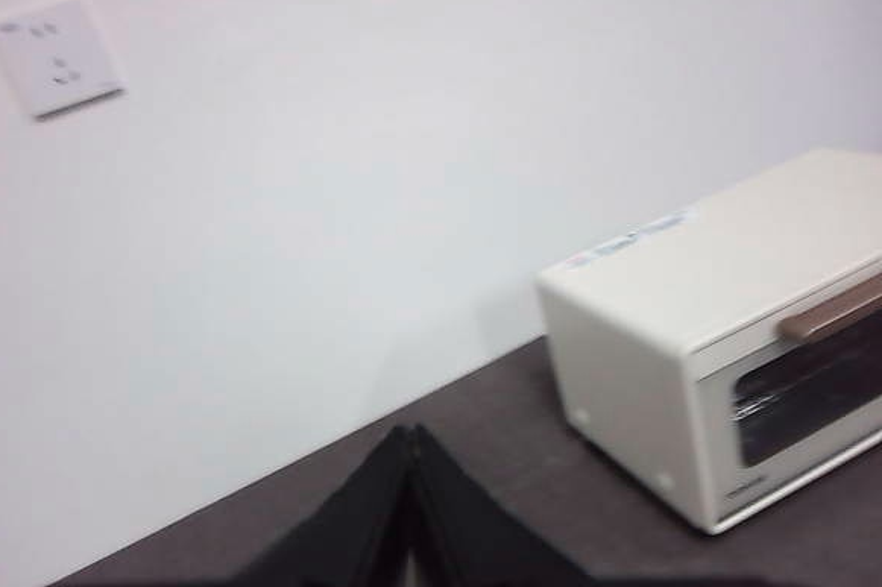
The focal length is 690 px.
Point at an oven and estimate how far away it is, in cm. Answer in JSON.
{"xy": [700, 310], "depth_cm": 50.7}
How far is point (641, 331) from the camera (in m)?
0.516
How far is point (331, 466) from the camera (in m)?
0.815
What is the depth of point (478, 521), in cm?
9.2
